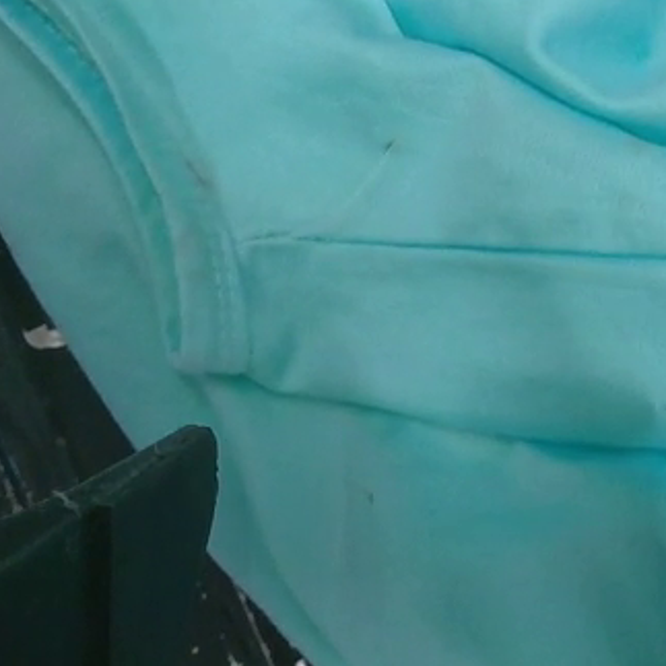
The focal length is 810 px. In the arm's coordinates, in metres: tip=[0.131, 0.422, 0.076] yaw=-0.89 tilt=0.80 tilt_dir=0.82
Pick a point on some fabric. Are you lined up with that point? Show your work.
Fabric: pixel (462, 530)
Going straight down, the gripper lands at: (467, 416)
Gap right in the image ≈ -0.002 m
Gap up in the image ≈ -0.026 m
Image right, in the arm's axes = (cos(yaw), sin(yaw)) = (cos(-0.89), sin(-0.89)) = (0.629, -0.777)
Image up, in the arm's axes = (-sin(yaw), cos(yaw)) = (0.777, 0.629)
Move = gap right × image right + gap up × image up = -0.002 × (0.629, -0.777) + (-0.026) × (0.777, 0.629) = (-0.021, -0.015) m
New position = tip + move = (0.131, 0.422) + (-0.021, -0.015) = (0.110, 0.407) m
Distance to move = √((-0.021)² + (-0.015)²) = 0.026 m
Lined up (within 0.02 m)? 0.026 ≥ 0.02, so no
